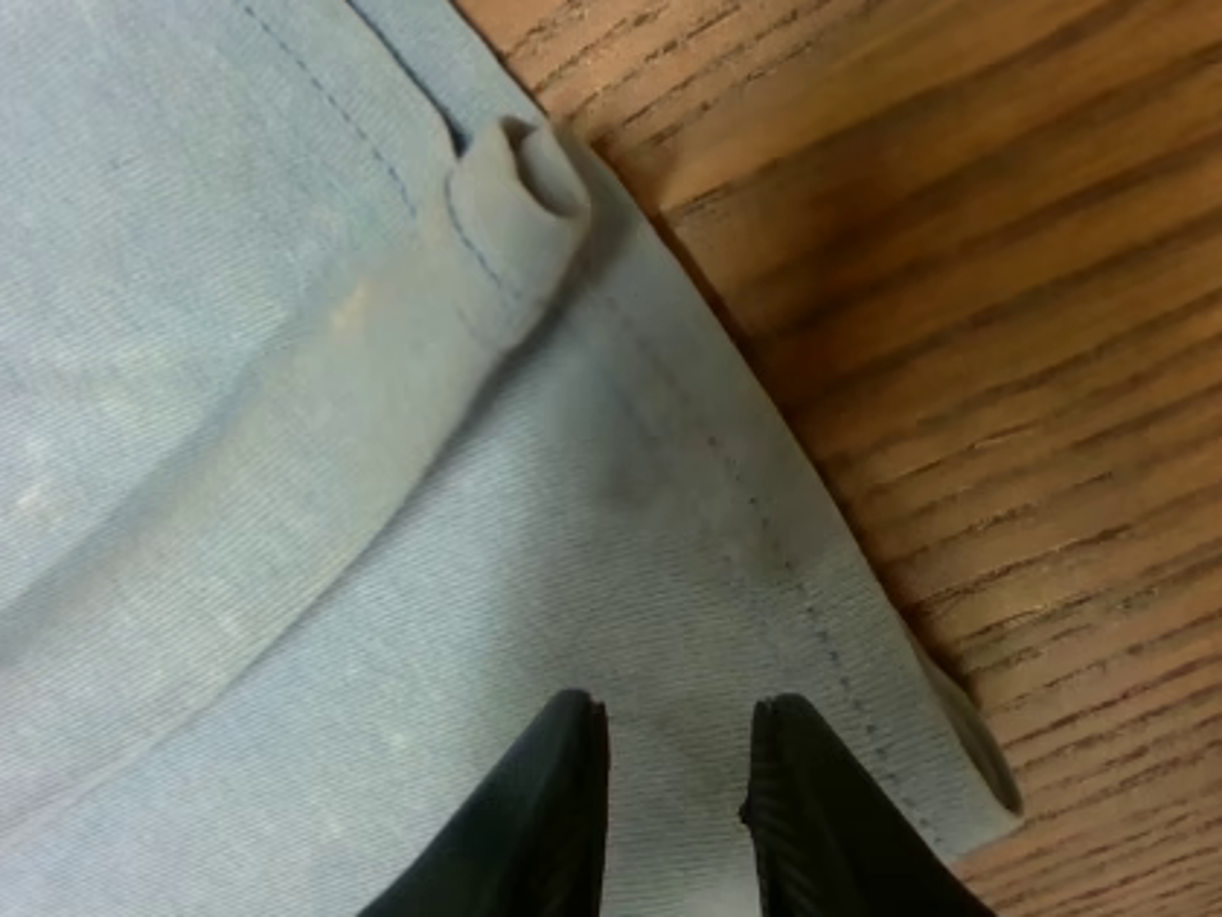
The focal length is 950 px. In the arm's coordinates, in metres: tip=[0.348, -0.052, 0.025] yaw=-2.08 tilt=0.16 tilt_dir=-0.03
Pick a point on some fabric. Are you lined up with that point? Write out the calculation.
Fabric: pixel (222, 513)
Where the gripper would land: (692, 593)
Offset right in the picture ≈ -0.064 m
Offset up in the picture ≈ 0.009 m
Picture right, in the arm's axes = (cos(yaw), sin(yaw)) = (cos(-2.08), sin(-2.08)) = (-0.487, -0.873)
Picture up, in the arm's axes = (-sin(yaw), cos(yaw)) = (0.873, -0.487)
Move = offset right · picture right + offset up · picture up = -0.064 · (-0.487, -0.873) + 0.009 · (0.873, -0.487) = (0.039, 0.051) m
New position = tip + move = (0.348, -0.052) + (0.039, 0.051) = (0.387, -0.001) m
Length of the move = √(0.039² + 0.051²) = 0.064 m
Lined up (within 0.02 m)? 0.064 ≥ 0.02, so no
